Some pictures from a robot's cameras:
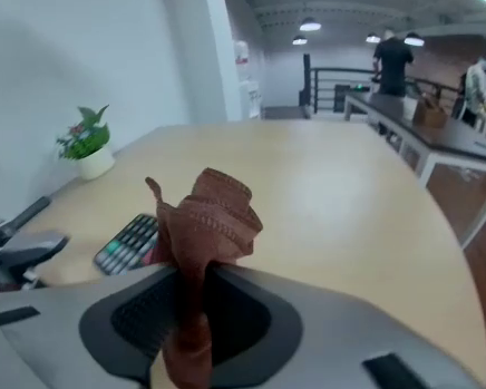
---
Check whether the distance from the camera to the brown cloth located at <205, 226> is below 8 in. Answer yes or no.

Yes

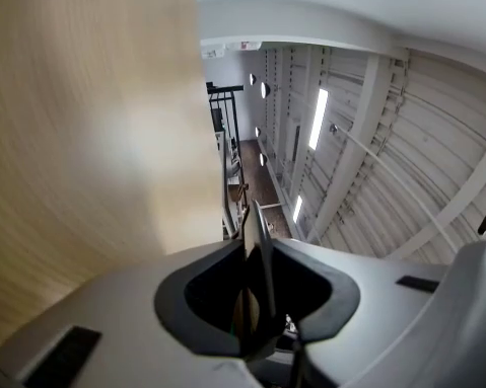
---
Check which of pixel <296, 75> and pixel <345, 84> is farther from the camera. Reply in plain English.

That would be pixel <296, 75>.

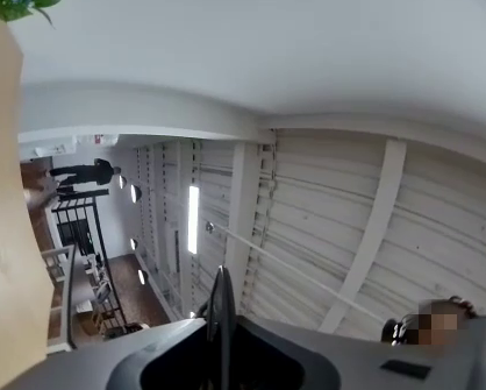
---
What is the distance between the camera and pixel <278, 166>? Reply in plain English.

Somewhere near 90.1 in.

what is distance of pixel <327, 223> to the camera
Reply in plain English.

Roughly 74.1 in.

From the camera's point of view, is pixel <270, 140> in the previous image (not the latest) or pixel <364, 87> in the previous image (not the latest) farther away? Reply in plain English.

I think pixel <270, 140> in the previous image (not the latest).

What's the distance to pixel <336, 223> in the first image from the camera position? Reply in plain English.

The depth is 10.4 in.

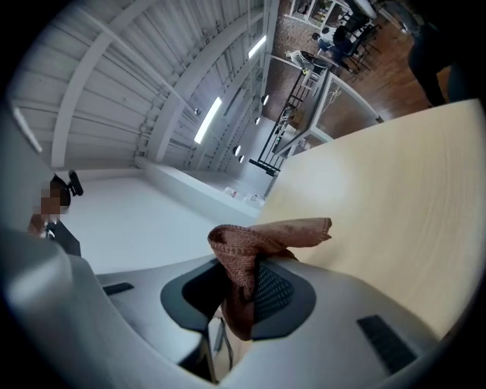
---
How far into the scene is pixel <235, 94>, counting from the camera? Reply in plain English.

The camera is 134.5 in from pixel <235, 94>.

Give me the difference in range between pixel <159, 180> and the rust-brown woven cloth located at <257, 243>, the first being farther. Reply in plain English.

That's about 58.6 in.

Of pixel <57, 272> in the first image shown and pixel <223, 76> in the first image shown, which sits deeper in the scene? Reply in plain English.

Pixel <223, 76> in the first image shown lies farther out.

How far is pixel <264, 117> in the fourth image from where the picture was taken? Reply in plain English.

It's about 184.5 in away.

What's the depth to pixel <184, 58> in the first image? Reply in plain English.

37.5 in from the camera.

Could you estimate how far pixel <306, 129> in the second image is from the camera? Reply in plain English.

Roughly 149.0 in from the viewpoint.

